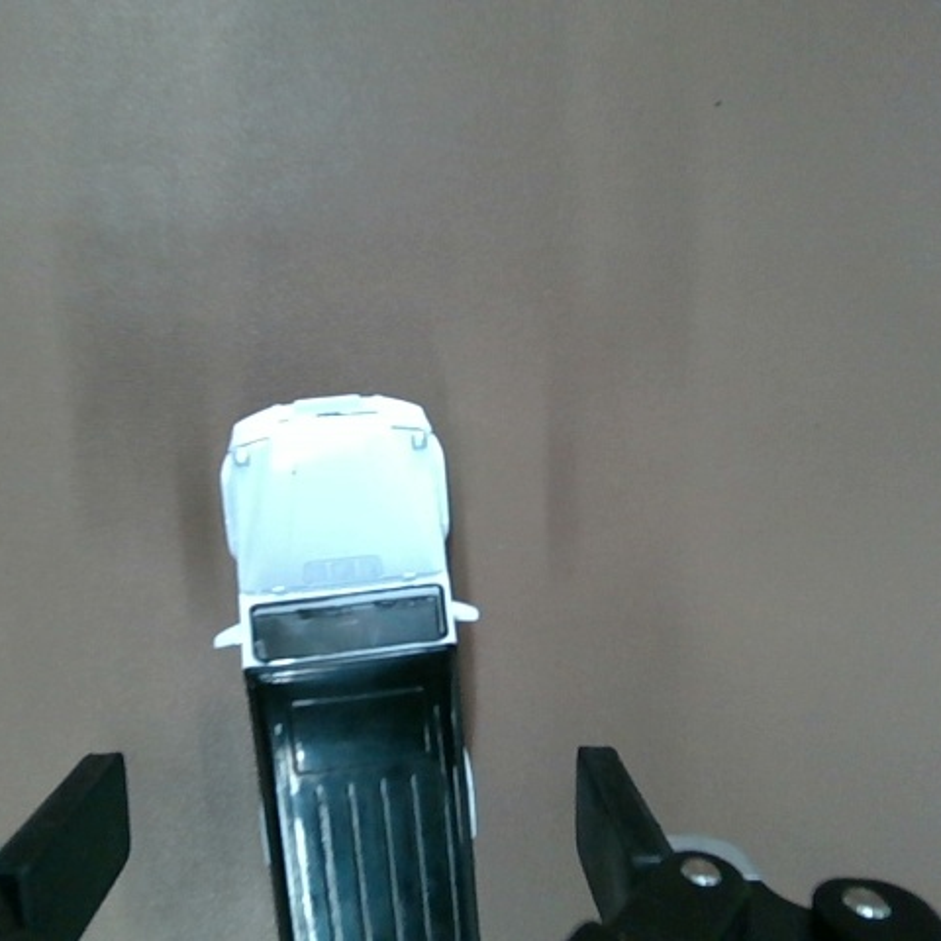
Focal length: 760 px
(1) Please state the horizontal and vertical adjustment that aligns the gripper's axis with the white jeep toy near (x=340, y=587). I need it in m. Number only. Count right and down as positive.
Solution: (-0.004, -0.038)
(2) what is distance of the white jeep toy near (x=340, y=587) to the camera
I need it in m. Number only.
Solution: 0.166
